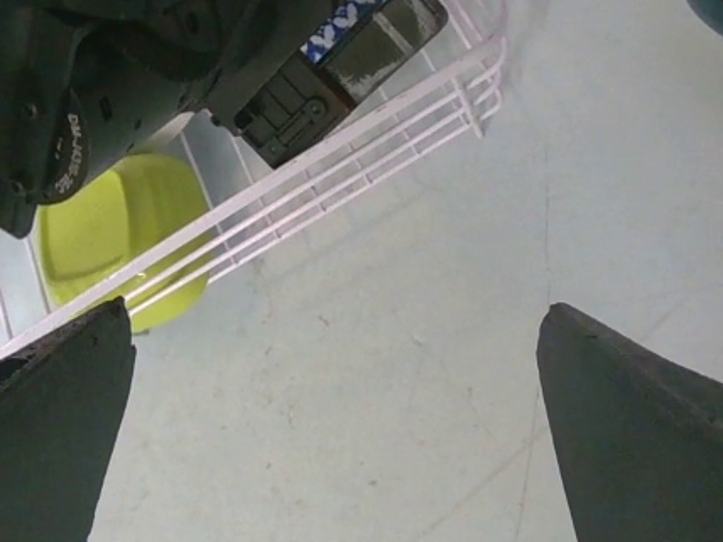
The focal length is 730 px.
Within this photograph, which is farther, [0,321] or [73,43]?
[0,321]

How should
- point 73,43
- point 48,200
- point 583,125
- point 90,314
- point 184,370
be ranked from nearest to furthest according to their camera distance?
1. point 90,314
2. point 73,43
3. point 48,200
4. point 583,125
5. point 184,370

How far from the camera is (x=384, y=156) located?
0.41m

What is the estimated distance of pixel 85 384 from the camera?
0.394 ft

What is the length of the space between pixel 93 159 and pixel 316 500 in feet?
0.84

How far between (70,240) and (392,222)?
0.580 ft

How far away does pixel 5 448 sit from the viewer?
9.2 cm

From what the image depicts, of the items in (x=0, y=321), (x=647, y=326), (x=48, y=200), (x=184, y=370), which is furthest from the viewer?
(x=0, y=321)

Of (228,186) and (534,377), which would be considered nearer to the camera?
(534,377)

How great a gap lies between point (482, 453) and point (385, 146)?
175 mm

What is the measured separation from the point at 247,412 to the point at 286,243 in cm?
9.8

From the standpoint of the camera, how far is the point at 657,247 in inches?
13.86

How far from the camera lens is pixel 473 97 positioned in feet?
1.32

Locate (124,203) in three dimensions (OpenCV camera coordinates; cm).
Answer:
(-12.7, -3.6, 38.4)

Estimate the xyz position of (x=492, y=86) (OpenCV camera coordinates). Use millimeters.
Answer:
(72, -101, 398)

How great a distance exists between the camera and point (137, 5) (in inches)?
6.45

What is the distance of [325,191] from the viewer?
421mm

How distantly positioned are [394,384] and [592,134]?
0.540ft

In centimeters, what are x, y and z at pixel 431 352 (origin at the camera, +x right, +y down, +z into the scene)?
(3.6, 4.2, 38.2)

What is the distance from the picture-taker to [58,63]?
0.17 m

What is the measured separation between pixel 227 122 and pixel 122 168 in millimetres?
123

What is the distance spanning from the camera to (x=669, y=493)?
0.09 m

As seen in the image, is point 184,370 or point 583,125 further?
point 184,370
